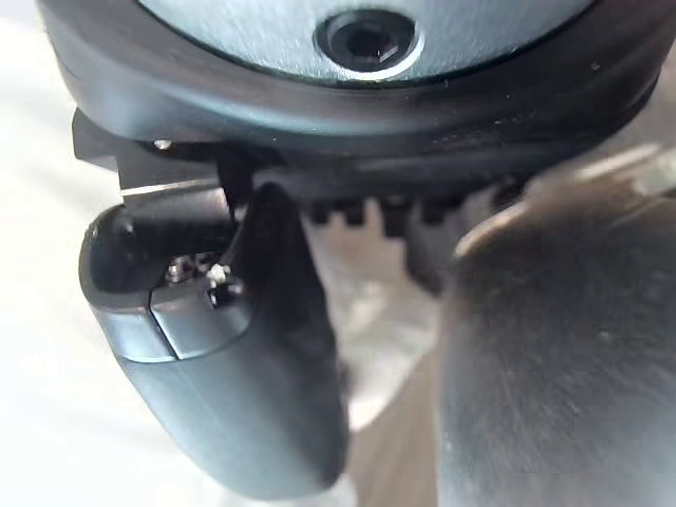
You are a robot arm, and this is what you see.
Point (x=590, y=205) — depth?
7.3 centimetres
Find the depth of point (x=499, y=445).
6.5 centimetres
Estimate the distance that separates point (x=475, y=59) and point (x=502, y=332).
5.5 centimetres
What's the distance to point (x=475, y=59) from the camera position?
4.7 centimetres
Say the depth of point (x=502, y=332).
7.2 centimetres
